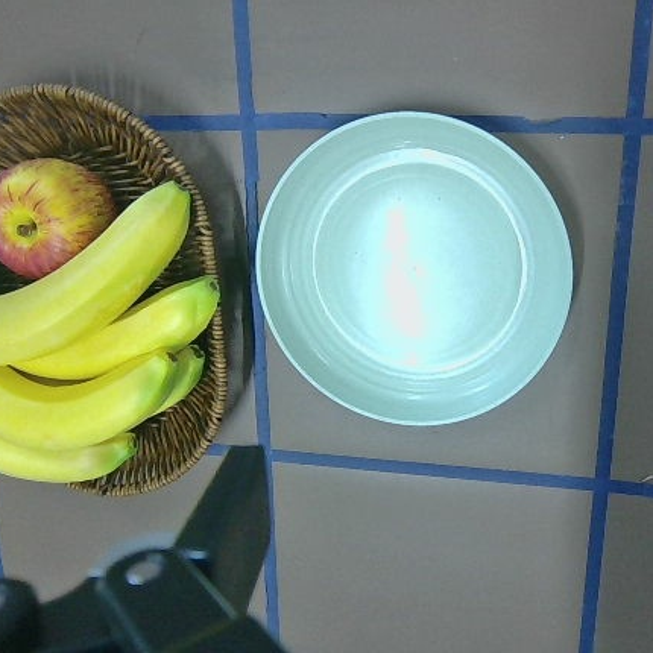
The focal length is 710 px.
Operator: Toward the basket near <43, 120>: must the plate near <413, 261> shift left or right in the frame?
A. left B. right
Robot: A
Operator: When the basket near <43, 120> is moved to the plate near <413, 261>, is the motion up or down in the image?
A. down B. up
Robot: A
